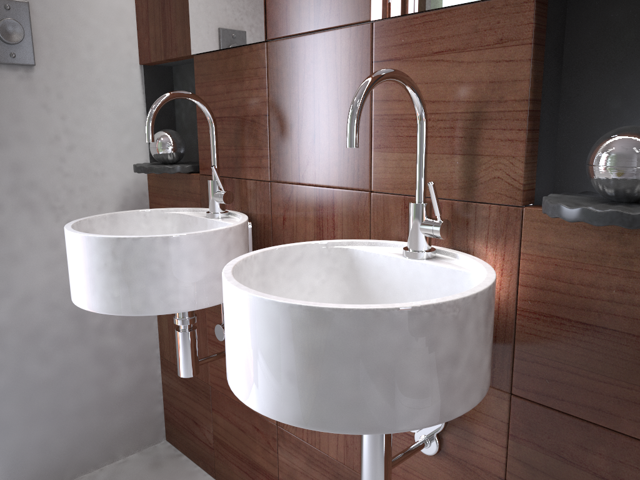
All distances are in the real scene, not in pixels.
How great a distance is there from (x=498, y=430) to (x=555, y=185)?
1.42ft

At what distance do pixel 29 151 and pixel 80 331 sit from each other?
1.81ft

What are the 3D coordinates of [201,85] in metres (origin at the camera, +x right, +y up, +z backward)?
(-0.31, 0.41, -1.47)

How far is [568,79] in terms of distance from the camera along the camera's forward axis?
2.97 feet

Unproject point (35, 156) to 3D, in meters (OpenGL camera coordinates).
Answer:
(-0.79, 0.23, -1.54)

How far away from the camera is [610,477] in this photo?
832mm

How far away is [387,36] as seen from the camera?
1012 millimetres

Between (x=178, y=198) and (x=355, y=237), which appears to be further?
(x=178, y=198)

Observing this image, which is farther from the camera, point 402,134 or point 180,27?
point 180,27

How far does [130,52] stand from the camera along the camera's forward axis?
1678 mm

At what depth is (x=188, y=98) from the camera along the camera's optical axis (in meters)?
1.31

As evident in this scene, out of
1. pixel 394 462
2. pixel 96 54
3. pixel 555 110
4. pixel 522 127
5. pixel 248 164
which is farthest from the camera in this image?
pixel 96 54

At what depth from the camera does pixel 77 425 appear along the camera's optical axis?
1.73 m

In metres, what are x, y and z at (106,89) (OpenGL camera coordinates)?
(-0.63, 0.45, -1.64)

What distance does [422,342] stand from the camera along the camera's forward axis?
0.68m

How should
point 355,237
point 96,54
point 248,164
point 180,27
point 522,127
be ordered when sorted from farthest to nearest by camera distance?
point 96,54 → point 180,27 → point 248,164 → point 355,237 → point 522,127

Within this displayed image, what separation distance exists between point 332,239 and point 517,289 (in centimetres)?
42

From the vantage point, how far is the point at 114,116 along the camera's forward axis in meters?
1.67

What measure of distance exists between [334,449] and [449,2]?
97 centimetres

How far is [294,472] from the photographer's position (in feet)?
4.66

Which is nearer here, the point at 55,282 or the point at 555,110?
the point at 555,110

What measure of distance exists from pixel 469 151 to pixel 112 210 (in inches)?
46.7

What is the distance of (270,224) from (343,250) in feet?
1.13
